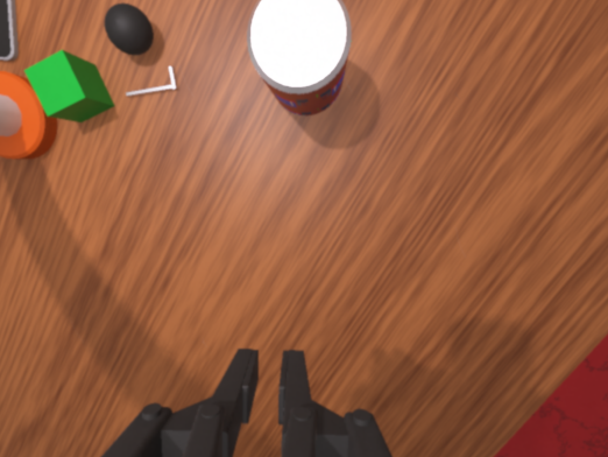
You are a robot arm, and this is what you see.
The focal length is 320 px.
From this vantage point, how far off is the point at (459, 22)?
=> 31.9 centimetres
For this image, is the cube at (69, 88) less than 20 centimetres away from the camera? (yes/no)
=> No
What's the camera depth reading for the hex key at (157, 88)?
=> 34.3 centimetres
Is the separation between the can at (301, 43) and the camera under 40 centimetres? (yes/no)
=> Yes
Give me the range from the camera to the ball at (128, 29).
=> 30.1 centimetres
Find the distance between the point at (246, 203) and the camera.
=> 36.4 centimetres
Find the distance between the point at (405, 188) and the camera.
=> 35.0 centimetres
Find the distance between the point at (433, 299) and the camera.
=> 37.0 centimetres
